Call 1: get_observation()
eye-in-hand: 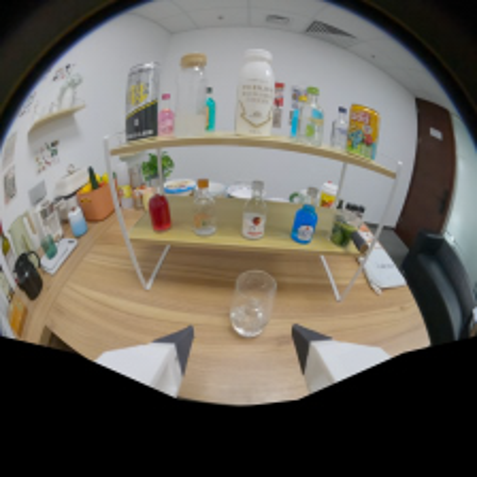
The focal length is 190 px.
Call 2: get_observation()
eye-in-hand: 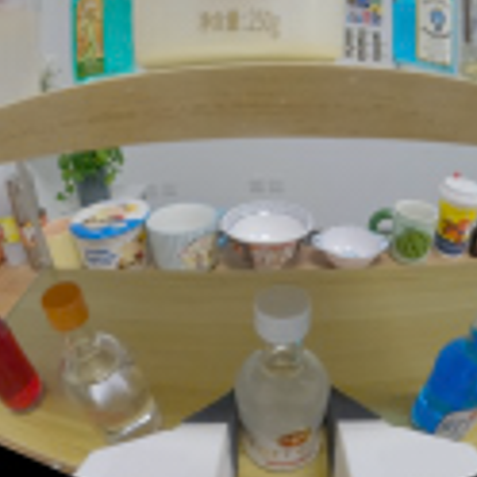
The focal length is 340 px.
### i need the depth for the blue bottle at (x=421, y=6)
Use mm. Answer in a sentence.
The blue bottle at (x=421, y=6) appears at a camera distance of 120 mm.

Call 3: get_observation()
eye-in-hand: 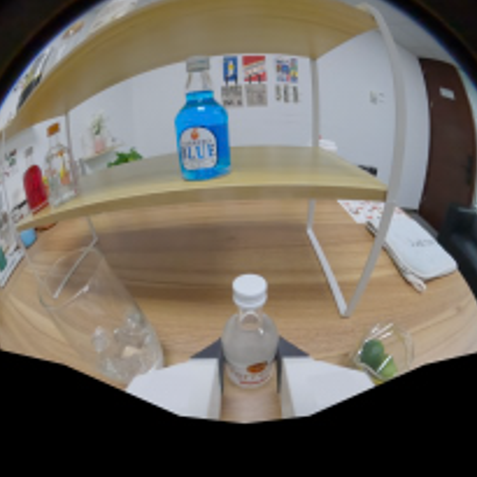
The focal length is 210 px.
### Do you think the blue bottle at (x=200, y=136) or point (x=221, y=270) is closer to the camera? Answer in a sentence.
Comparing the blue bottle at (x=200, y=136) with point (x=221, y=270), the nearer to the camera is the blue bottle at (x=200, y=136).

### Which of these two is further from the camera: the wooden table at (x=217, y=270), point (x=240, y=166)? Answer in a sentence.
Of the wooden table at (x=217, y=270) and point (x=240, y=166), the camera is farther from the wooden table at (x=217, y=270).

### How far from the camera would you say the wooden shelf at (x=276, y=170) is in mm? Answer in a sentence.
The camera's distance to the wooden shelf at (x=276, y=170) comes out to 155 mm.

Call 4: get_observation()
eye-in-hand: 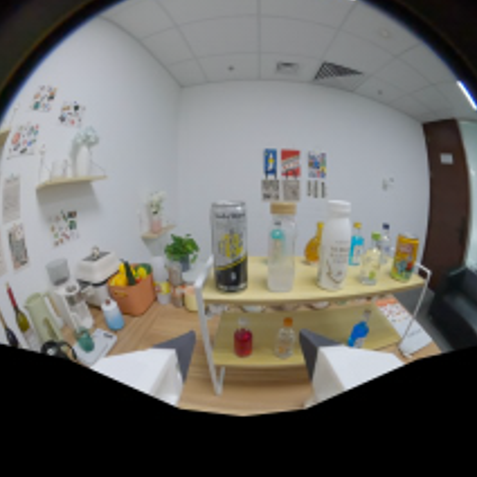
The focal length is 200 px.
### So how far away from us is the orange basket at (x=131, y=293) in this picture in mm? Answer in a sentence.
The z-distance from the camera to the orange basket at (x=131, y=293) is 673 mm.

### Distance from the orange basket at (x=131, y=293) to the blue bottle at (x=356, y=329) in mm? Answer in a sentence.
In the real scene, the blue bottle at (x=356, y=329) and the orange basket at (x=131, y=293) are separated by 756 mm, point to point.

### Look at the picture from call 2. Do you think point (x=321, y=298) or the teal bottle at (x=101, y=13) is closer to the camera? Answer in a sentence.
Checking point (x=321, y=298) against the teal bottle at (x=101, y=13), the one with less depth is the teal bottle at (x=101, y=13).

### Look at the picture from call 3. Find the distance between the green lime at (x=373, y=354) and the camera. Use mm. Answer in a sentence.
In camera coordinates, the green lime at (x=373, y=354) has a depth of 120 mm.

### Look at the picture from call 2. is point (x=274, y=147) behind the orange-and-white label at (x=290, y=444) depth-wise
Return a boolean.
true

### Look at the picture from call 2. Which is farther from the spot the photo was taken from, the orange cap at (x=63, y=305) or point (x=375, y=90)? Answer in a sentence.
Between the orange cap at (x=63, y=305) and point (x=375, y=90), the greater distance from the camera belongs to the orange cap at (x=63, y=305).

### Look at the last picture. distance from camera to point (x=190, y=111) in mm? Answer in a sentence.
Point (x=190, y=111) is at a depth of 1860 mm.

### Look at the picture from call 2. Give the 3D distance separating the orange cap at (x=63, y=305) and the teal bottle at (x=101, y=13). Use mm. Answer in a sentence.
Going straight from the orange cap at (x=63, y=305) to the teal bottle at (x=101, y=13) covers 154 mm.

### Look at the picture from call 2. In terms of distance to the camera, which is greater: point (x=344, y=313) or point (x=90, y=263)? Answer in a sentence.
Between point (x=344, y=313) and point (x=90, y=263), the greater distance from the camera belongs to point (x=90, y=263).

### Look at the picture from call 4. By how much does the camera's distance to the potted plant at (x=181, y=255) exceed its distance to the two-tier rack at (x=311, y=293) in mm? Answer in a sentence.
The extra depth of the potted plant at (x=181, y=255) over the two-tier rack at (x=311, y=293) is 1160 mm.

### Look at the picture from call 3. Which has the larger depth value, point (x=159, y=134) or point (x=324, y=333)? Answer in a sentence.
Seen from the camera, of point (x=159, y=134) and point (x=324, y=333) the further one is point (x=159, y=134).

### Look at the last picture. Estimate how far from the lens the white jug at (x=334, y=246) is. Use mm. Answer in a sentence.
Measured from the camera, the white jug at (x=334, y=246) is 281 mm away.

